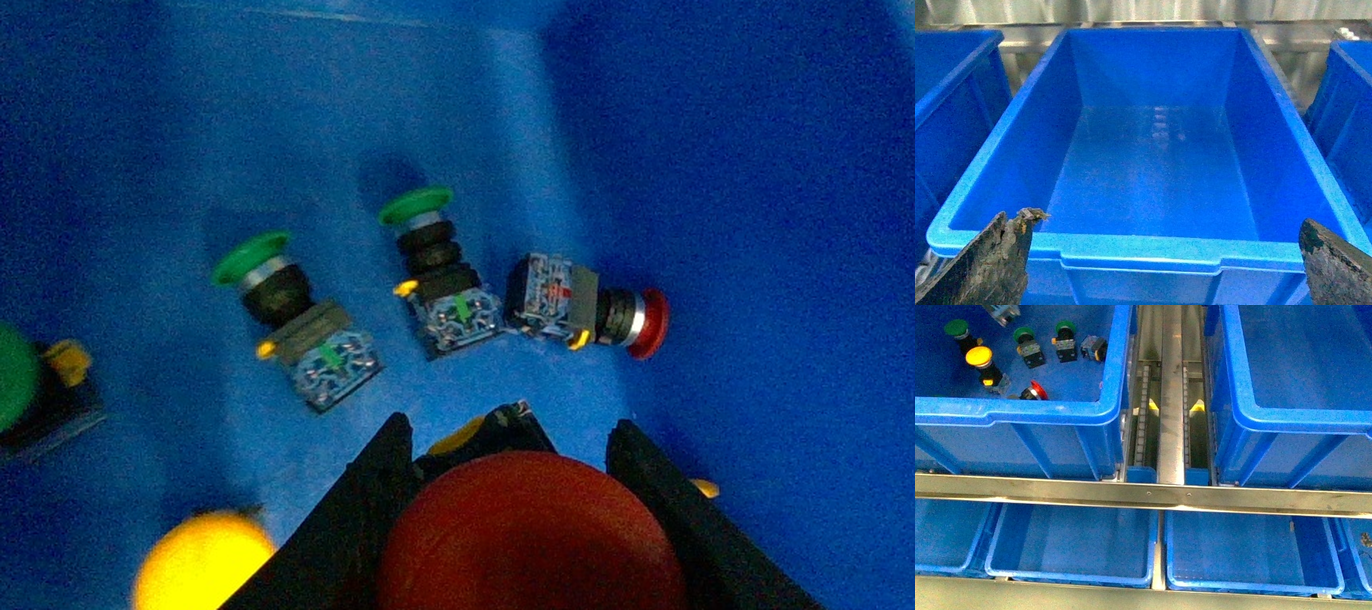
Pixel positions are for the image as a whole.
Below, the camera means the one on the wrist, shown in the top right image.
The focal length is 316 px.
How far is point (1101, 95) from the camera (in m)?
0.702
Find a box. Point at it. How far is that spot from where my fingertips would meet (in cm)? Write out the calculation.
Where the fingertips would meet: at (1164, 226), depth ≈ 10.0 cm
Box: at (1148, 247), depth ≈ 24.0 cm
Forward = object depth − fingertip depth = 24.0 − 10.0 = 14.0 cm
Right of the fingertips ≈ -0.2 cm
Down from the fingertips ≈ 4.8 cm
Total distance = √(forward² + right² + down²) = √(14.0² + (-0.2)² + 4.8²) = 14.8 cm
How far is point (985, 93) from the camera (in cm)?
57.3
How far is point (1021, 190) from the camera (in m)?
0.397
